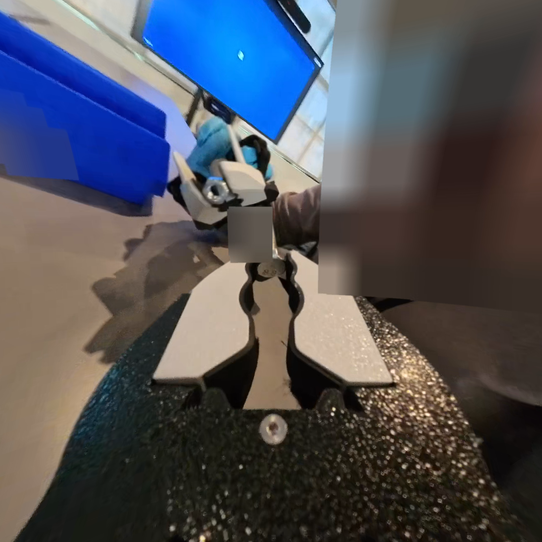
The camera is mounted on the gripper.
Query: From where the camera sits, does pixel 310,85 lie nearer than pixel 127,122?
Result: No
Query: Camera distance of pixel 215,352? (Unit: mm) Digits only.
Result: 71
Query: What depth would a depth sensor at the camera report for pixel 118,70? (Unit: mm) Digits only.
Result: 1215
Query: In this picture, how far from the camera is pixel 7,403? (Unit: mm) Digits only.
Result: 121
Query: Distance of pixel 13,533 from the lens? (Unit: mm) Digits only.
Result: 95
Query: What's the distance from my viewpoint to pixel 191,312? (Unit: mm) Digits only.
Result: 85
Query: Say how far pixel 127,122 is from pixel 13,533. (Unit: mm) Digits only.
Result: 324
